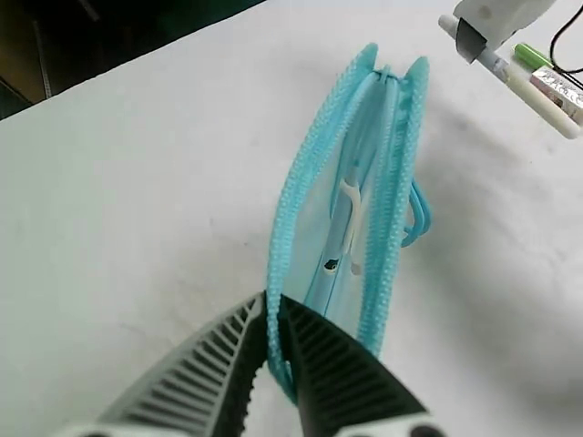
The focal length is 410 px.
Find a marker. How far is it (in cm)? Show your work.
Pixel: (537, 59)
Edges: (515, 45), (542, 66)
Size in pixels = √((542 − 515)² + (66 − 45)²) = 34 px
True size ≈ 2.5 cm
Depth = focal length × true size ÷ size in pixels = 410 × 2.5 ÷ 34 = 30.1 cm
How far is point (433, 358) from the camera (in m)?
0.263
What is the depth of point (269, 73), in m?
0.351
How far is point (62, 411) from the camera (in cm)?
29.5
